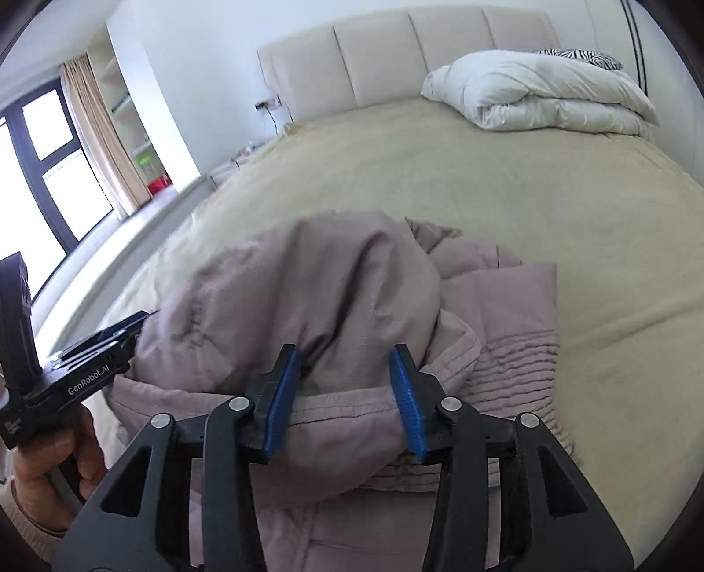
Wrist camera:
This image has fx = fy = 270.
Does the spot at column 210, row 175 appear closer to the camera than the spot at column 206, row 219 in this picture?
Nope.
What depth would a depth sensor at the camera report for the spot at column 489, row 398 in cm? Tell me briefly.
Roughly 13.1 cm from the viewpoint.
The spot at column 337, row 435 — depth in cm? Tell me briefly.
9.3 cm from the camera.
From where this photo was taken, how far away is the spot at column 362, row 472 in cm? Tell me briefly.
Depth: 9.5 cm.
what is distance of the spot at column 417, row 512 to the camera
Use cm. Tell me briefly.
Estimated at 11.9 cm.
Where along the depth axis is the spot at column 184, row 324, counting from the camera in cm? Tell me briefly.
Looks like 12.0 cm.
Quick check: how far is the spot at column 489, row 398 from the spot at column 210, row 175 in cm? Tell me briefly.
My estimate is 198.5 cm.
Find the real distance, not the image one, between the spot at column 362, row 472 and the spot at column 417, row 512. Use cm. Tell me briefly.
That's roughly 7.4 cm.
